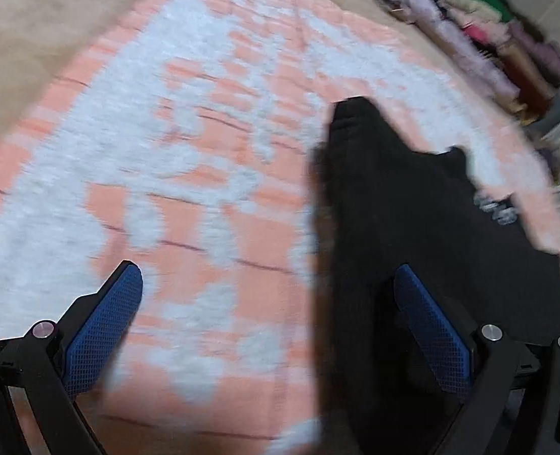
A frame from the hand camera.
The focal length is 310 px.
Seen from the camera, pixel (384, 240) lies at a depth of 14 centimeters.
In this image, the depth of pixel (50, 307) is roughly 9 centimeters.
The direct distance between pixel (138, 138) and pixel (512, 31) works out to 197 centimeters.
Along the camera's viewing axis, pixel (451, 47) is 63 centimeters out.
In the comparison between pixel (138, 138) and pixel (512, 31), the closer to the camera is pixel (138, 138).
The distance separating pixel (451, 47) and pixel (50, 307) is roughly 91 centimeters.
